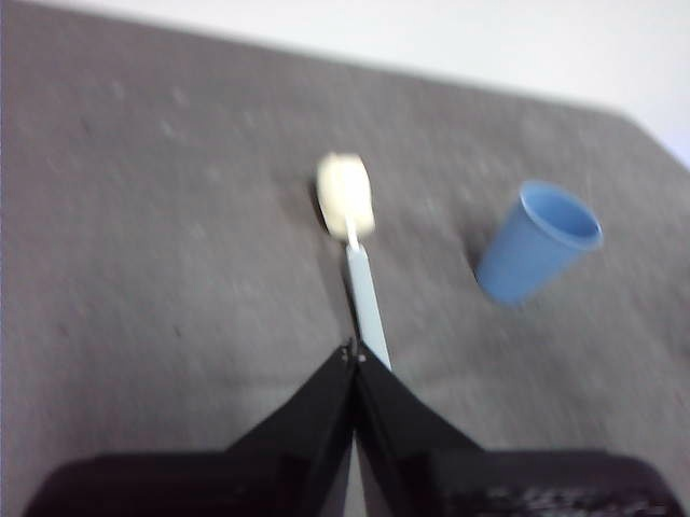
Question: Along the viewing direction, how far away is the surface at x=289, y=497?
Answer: About 61 millimeters from the camera.

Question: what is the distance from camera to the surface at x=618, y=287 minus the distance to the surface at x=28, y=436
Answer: 307 millimeters farther.

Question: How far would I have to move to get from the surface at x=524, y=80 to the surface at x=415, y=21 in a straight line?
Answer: The distance is about 274 millimeters.

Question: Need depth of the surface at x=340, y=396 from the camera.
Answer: Roughly 101 millimeters from the viewpoint.

